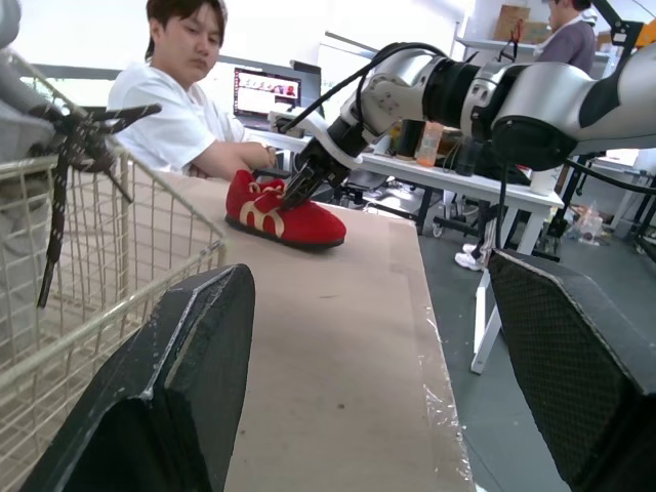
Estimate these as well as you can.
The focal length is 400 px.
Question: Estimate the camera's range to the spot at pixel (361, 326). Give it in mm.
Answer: approximately 369 mm

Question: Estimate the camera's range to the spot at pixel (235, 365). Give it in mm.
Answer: approximately 79 mm

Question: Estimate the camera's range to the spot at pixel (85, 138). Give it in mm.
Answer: approximately 173 mm

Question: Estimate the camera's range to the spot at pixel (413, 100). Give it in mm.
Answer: approximately 390 mm

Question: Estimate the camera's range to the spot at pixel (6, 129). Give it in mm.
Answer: approximately 148 mm

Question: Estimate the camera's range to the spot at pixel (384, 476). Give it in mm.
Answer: approximately 233 mm

